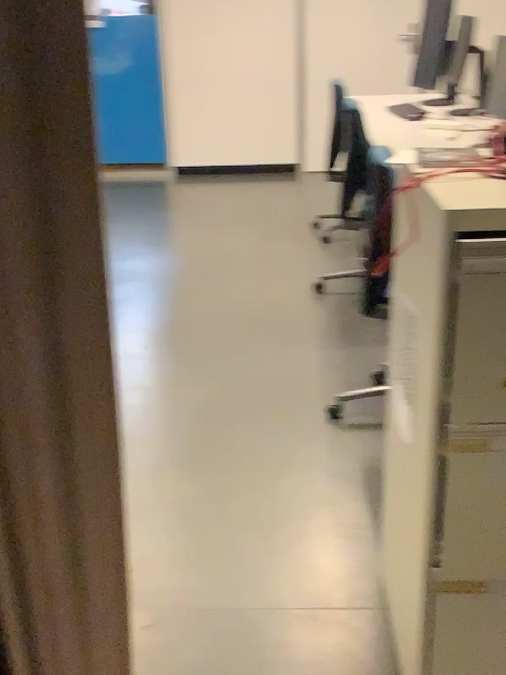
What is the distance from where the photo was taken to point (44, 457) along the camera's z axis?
1.58 metres

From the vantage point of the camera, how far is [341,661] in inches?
88.0

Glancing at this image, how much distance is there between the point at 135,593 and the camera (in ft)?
8.24

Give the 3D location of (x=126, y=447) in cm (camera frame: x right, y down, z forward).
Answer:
(-44, 39, 336)

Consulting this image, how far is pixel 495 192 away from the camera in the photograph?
5.64 ft

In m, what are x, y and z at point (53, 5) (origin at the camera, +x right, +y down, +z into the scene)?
(-0.27, -0.45, 1.36)

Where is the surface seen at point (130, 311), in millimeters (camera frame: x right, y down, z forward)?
(-608, -130, 4852)

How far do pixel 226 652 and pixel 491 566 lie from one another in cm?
75

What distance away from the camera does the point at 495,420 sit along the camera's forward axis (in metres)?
1.73

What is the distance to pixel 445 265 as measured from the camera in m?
1.68

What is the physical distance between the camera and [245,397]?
3779 millimetres

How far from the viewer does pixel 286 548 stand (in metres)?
2.72

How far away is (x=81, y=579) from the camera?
1664 millimetres
